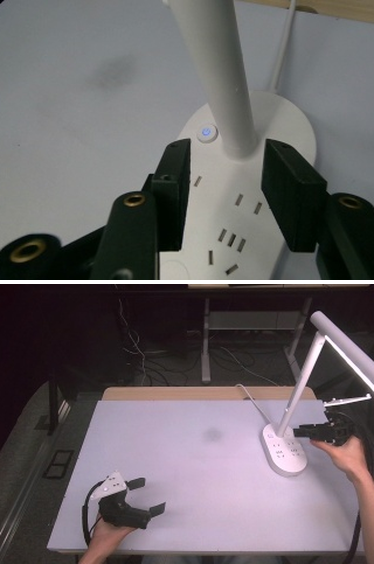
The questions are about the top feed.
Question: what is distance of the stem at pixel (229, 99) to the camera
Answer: approximately 12 cm

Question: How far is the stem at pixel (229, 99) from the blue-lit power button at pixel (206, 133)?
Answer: approximately 7 cm

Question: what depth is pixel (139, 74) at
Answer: approximately 29 cm

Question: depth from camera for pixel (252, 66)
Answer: approximately 25 cm

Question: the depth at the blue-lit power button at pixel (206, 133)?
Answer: approximately 19 cm

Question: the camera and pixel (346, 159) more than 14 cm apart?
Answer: yes

